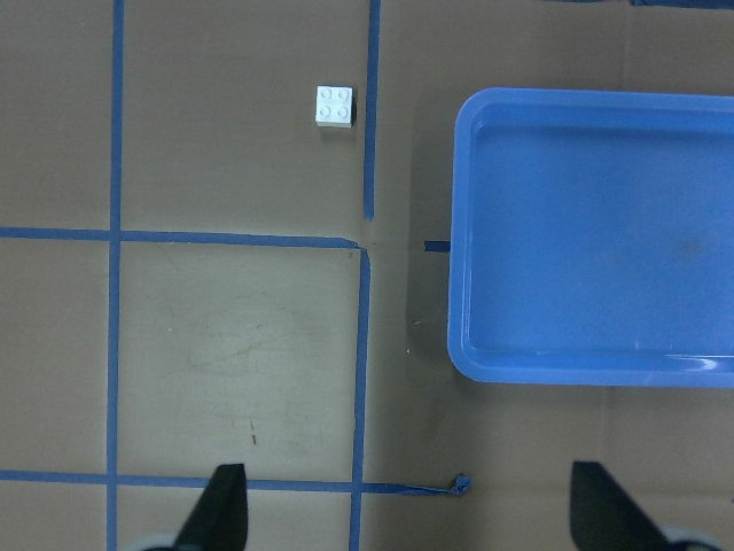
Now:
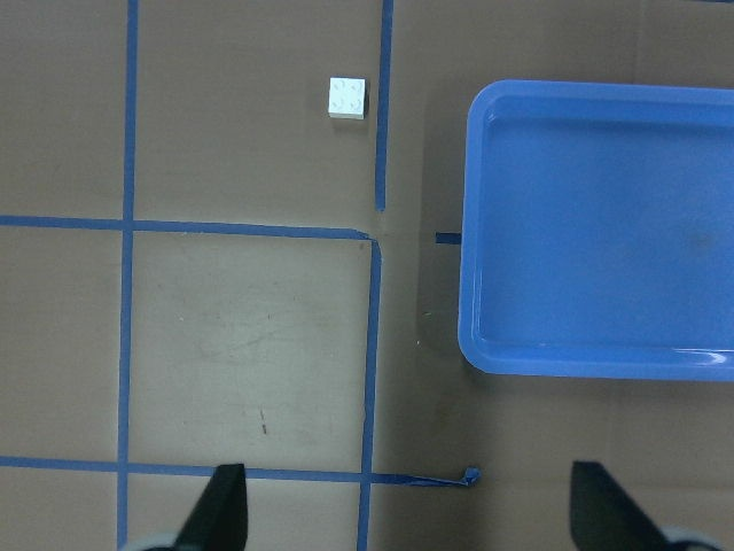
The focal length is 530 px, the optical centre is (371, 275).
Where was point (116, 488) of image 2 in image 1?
[105, 501]
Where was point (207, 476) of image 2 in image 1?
[197, 487]
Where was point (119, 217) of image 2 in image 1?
[106, 228]
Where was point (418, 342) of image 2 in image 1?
[407, 351]
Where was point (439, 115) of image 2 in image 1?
[427, 123]
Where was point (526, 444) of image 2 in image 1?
[518, 452]
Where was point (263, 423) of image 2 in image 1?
[253, 433]
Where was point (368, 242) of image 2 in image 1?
[357, 251]
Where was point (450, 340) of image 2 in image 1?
[440, 348]
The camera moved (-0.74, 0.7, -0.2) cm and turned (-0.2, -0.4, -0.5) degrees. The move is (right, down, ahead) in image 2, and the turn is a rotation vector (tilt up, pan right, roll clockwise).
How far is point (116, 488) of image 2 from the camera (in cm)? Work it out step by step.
In image 1: (105, 501)
Lens distortion: small
With the camera's turn undone = (105, 501) rotated by (0.2, 0.4, 0.5) degrees = (108, 496)
Shift in x = 108 − 116 = -8 px, too small to triangulate
Depth ≈ 53.1 cm
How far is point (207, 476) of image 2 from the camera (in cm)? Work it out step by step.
In image 1: (197, 487)
Lens distortion: small
With the camera's turn undone = (197, 487) rotated by (0.2, 0.4, 0.5) degrees = (200, 483)
Shift in x = 200 − 207 = -7 px, too small to triangulate
Depth ≈ 53.0 cm
